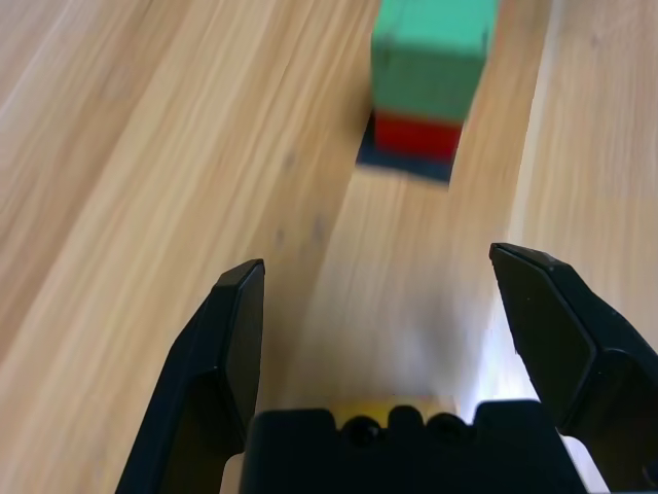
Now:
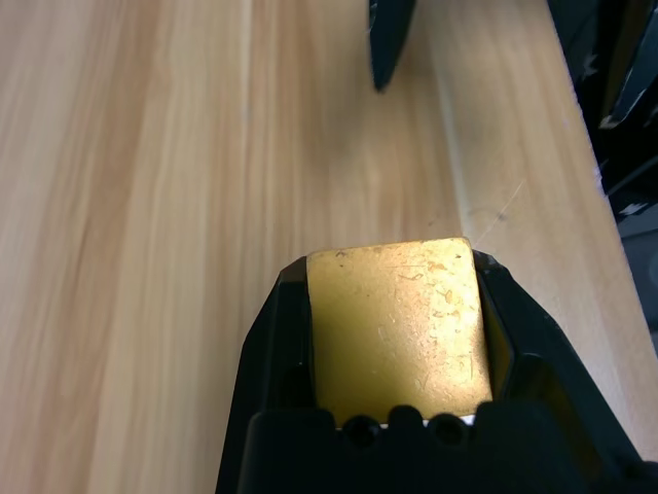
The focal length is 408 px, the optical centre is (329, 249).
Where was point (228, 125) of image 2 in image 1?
out of view
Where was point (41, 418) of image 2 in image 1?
[100, 108]
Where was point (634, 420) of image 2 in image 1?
out of view
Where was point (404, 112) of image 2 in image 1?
out of view
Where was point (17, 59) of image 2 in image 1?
out of view
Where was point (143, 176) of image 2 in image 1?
out of view
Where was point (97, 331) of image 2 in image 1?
[168, 53]
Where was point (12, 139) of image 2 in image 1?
out of view
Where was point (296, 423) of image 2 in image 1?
on the gripper
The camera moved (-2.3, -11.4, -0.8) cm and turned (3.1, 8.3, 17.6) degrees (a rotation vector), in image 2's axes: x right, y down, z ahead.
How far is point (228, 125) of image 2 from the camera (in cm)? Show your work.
Match in image 1: out of view, so can't triangulate
Depth by eye ≈ 28.2 cm
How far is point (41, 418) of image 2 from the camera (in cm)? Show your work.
Match in image 1: (100, 108)
Lens distortion: small
Without the rotation = (100, 108) rotated by (-3.1, -8.3, -17.6) degrees = (-14, 210)
Disparity in y = 210 - 418 = -208 px
Pixels from centre = 210 - 249 = -39 px
Depth = (focal length × move down - pixels from centre × move ahead) / disparity = (408 × (-11.4) - (-39) × (-0.8)) / (-208) = (-4651.2 - 31.2) / (-208) = -4682.4 / (-208) = 22.5 cm
